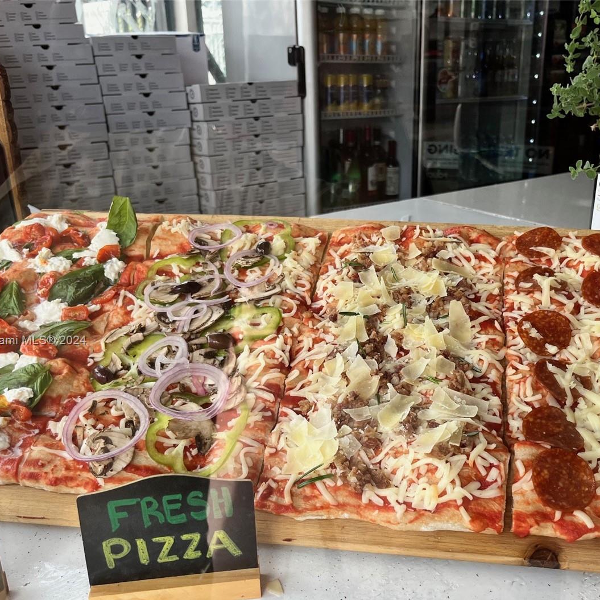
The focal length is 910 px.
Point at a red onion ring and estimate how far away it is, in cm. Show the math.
Location: (86, 407)
Endpoints: (63, 439), (145, 409)
Apparent size = √((145 − 63)² + (439 − 409)²) = 87 px
Actual size ≈ 8.5 cm
Depth = focal length × actual size / apparent size = 910 × 8.5 / 87 = 88.9 cm
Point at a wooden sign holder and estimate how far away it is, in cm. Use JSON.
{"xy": [175, 592], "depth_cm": 81.0}
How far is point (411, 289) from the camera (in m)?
1.19
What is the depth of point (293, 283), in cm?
120.0
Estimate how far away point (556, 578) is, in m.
0.89
